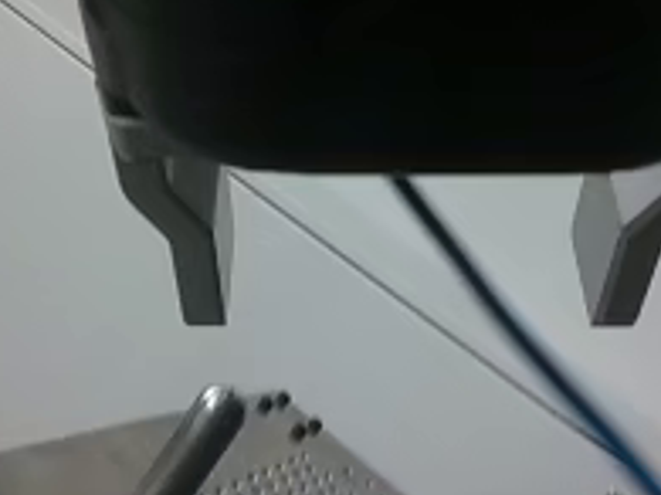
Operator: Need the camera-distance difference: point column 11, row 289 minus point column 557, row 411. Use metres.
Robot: 0.27 m more distance.
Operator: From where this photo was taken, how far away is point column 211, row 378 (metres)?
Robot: It's 1.27 m away.
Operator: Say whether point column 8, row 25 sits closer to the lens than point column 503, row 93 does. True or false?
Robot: False
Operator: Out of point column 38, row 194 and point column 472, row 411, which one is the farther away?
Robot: That's point column 38, row 194.
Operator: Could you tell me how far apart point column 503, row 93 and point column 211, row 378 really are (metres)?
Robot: Estimated: 1.20 m.
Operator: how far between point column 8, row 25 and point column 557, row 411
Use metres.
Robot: Close to 0.87 m.
